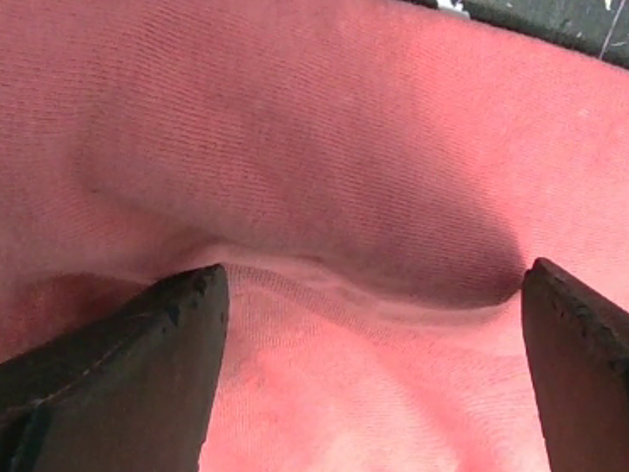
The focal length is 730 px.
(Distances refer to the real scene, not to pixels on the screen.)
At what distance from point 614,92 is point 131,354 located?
114mm

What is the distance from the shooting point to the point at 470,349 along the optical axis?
0.183m

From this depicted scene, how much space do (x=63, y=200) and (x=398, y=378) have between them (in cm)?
9.7

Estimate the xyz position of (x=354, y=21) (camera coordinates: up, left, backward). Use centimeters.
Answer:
(3.6, -0.7, -12.1)

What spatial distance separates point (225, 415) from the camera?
173 millimetres

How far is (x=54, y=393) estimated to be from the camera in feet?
0.265

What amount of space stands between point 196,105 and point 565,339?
6.8cm

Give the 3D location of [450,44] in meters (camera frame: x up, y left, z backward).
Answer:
(0.035, -0.025, -0.131)

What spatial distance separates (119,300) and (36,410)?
0.062 meters

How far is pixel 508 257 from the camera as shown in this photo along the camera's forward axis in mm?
161

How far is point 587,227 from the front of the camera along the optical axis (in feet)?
0.571

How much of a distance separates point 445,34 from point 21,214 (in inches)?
3.06

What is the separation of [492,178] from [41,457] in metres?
0.104

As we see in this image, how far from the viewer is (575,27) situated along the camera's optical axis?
0.148 metres

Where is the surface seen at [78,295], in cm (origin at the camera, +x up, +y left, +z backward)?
(-1.0, 4.1, -13.3)

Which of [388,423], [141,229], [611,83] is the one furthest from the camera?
[388,423]

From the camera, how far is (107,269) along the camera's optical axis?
130 mm

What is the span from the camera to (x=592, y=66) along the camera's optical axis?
0.148 m

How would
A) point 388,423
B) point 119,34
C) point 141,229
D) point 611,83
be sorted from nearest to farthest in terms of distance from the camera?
1. point 119,34
2. point 141,229
3. point 611,83
4. point 388,423

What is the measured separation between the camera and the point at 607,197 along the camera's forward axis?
171mm

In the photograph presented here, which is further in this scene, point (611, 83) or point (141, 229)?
point (611, 83)

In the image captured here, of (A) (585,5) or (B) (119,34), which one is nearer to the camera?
(B) (119,34)
